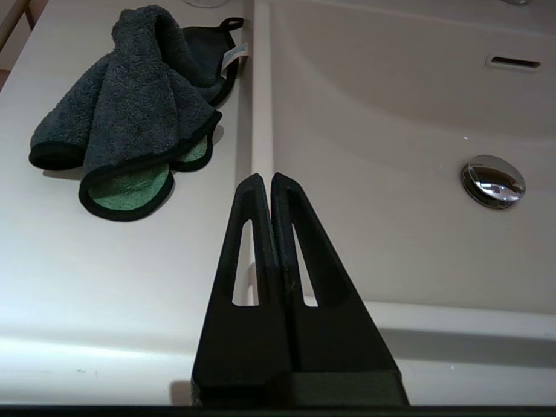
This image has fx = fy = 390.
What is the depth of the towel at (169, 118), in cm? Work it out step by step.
Physical span ~ 11.7 cm
Edge pixels: (95, 63), (211, 149)
Span in the image = sqrt((211 - 95)**2 + (149 - 63)**2) = 144 px
Depth = focal length * physical span / span in the image = 390 * 11.7 / 144 = 31.7 cm
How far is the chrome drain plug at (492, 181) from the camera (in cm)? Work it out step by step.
Physical span ~ 6.5 cm
Edge pixels: (470, 159), (514, 203)
Span in the image = sqrt((514 - 470)**2 + (203 - 159)**2) = 62 px
Depth = focal length * physical span / span in the image = 390 * 6.5 / 62 = 40.9 cm
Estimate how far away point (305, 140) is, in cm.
42.3
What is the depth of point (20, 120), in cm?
36.1
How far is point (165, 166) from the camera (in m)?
0.33
